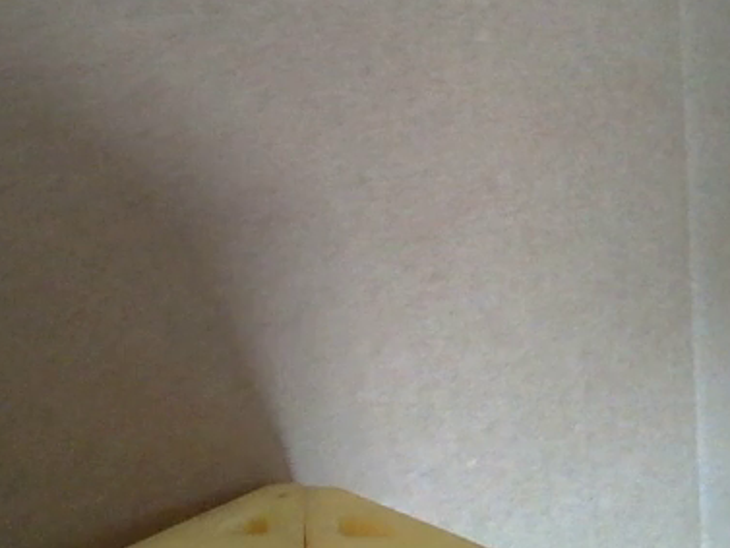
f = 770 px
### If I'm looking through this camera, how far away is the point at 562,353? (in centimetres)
13.3 cm.

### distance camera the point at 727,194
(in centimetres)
16.6 cm.

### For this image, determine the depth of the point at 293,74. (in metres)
0.089 m.

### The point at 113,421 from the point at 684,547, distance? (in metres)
0.141 m.

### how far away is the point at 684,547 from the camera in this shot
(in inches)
6.9 in.

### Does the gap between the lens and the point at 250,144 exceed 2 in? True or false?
True.

